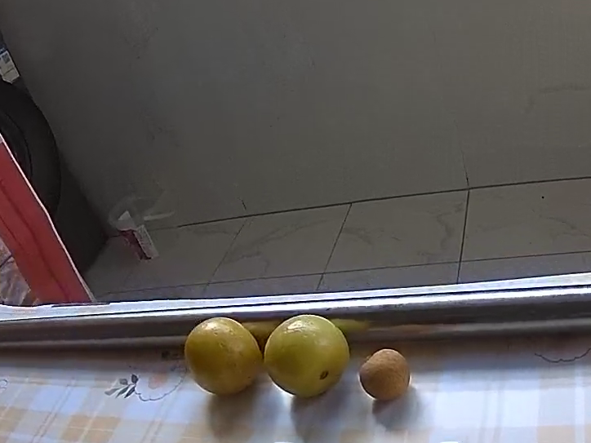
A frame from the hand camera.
is the limes at (306,355) thinner than 60 millimetres across
Return a boolean.
Answer: True
How far away does the limes at (306,355) sit from the point where this was shot?
Answer: About 336 millimetres
Estimate the distance from the camera to the pipe at (529,296).
Answer: About 333 millimetres
